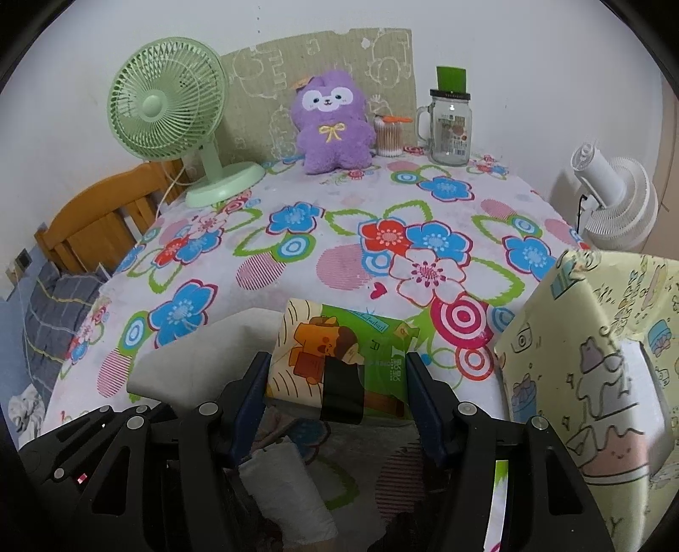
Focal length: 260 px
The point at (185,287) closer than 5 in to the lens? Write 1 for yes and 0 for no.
0

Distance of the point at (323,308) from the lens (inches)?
about 4.8 in

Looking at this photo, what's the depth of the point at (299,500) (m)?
about 0.100 m

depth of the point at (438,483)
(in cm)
about 10.9 cm

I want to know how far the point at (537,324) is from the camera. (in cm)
about 10.1 cm

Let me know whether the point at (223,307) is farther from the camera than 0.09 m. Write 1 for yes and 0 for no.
1

